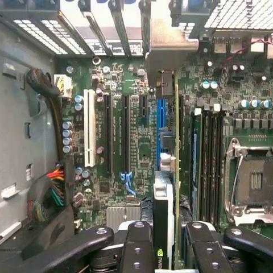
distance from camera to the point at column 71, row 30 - 0.188 metres.
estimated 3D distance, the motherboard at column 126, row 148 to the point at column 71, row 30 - 0.134 metres.
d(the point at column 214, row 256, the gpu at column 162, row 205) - 0.046 metres.
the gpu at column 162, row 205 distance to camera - 0.121 metres.
